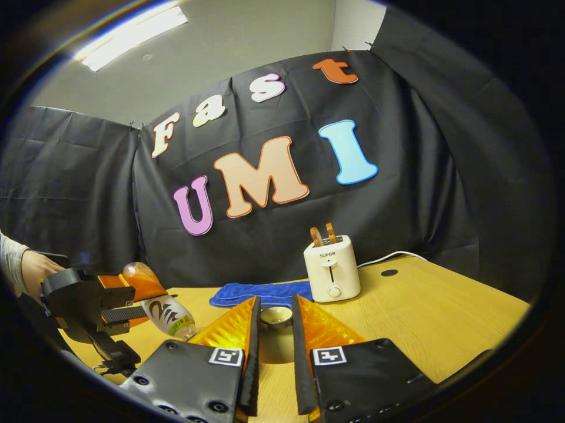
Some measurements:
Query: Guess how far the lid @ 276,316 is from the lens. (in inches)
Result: Roughly 4.6 inches
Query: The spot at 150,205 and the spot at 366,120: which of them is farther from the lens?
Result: The spot at 150,205
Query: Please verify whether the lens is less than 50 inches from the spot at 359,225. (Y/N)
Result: Y
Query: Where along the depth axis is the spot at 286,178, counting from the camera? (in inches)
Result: Roughly 30.7 inches
